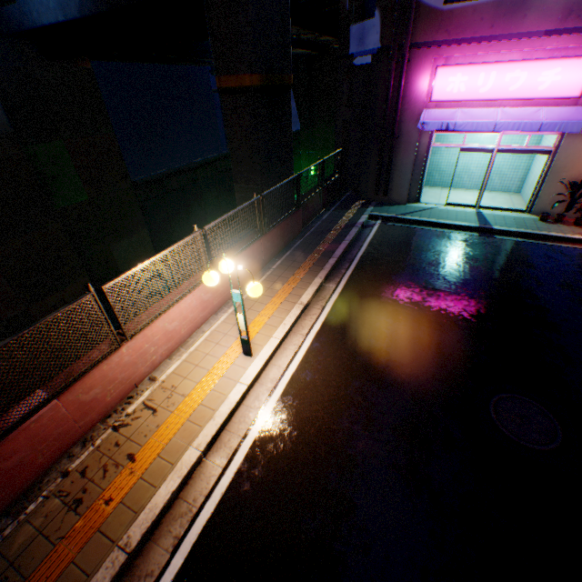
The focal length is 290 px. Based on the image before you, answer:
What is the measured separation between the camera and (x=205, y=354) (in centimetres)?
637

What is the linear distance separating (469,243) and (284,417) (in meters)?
9.41

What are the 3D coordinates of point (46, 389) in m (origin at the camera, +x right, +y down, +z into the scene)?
(-3.80, 1.53, 4.52)

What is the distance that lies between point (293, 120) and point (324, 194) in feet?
109

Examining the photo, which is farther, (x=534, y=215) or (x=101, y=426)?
(x=534, y=215)

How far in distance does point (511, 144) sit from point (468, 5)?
6360mm

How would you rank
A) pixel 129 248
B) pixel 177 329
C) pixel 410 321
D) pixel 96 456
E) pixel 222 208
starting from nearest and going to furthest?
1. pixel 96 456
2. pixel 177 329
3. pixel 410 321
4. pixel 129 248
5. pixel 222 208

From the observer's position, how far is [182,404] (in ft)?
17.6

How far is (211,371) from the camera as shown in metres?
5.96

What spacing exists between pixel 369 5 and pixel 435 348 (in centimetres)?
1412

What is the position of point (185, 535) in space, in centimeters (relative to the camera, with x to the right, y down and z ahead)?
(-142, 331, 395)

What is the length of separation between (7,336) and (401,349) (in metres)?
16.2

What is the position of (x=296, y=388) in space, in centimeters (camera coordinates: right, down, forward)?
(12, 194, 579)

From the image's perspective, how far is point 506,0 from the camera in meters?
9.09

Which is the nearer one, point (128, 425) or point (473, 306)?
point (128, 425)

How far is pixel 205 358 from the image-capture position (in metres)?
6.26

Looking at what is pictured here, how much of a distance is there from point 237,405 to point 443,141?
15651 mm

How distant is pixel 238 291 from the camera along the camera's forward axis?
210 inches

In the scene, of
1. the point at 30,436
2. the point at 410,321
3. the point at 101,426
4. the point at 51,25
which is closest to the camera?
the point at 30,436

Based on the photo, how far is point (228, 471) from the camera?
4.58m

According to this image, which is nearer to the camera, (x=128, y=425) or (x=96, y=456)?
(x=96, y=456)

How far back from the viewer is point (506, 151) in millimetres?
11359

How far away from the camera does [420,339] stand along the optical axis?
6.75 meters
